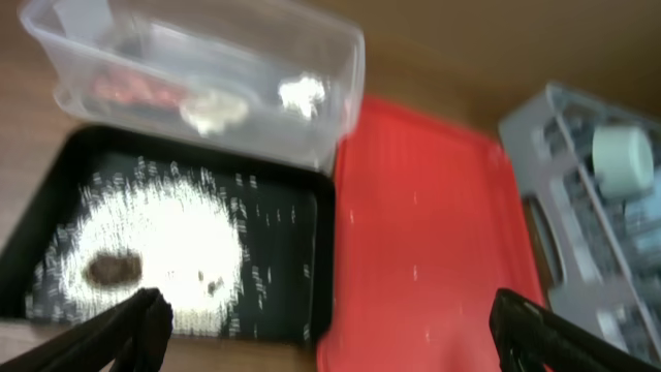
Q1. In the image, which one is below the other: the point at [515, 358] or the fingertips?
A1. The point at [515, 358].

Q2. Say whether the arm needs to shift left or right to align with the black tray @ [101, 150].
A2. Left.

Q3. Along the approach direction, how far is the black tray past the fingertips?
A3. 10.2 in.

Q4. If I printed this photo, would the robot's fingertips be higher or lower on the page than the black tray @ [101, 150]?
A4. Lower.

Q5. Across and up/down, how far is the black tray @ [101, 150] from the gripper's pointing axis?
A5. 9.5 in left, 1.8 in down.

